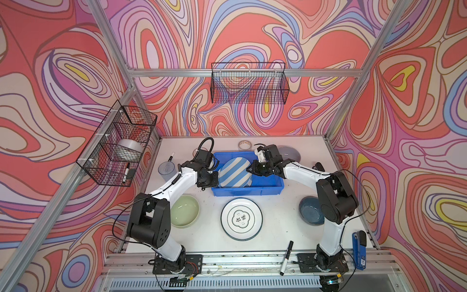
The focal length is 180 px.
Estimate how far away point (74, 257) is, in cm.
60.7
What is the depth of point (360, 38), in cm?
83.8
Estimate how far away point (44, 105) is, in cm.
52.7
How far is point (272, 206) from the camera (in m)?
0.915
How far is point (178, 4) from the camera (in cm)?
73.9
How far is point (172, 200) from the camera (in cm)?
50.8
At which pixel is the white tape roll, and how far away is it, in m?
(130, 149), 0.704 m
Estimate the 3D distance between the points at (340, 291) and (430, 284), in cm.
29.2
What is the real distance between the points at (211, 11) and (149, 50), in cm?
34.3
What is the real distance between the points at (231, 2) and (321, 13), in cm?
39.2
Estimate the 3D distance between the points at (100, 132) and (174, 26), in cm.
55.6
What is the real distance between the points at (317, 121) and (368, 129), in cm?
33.9
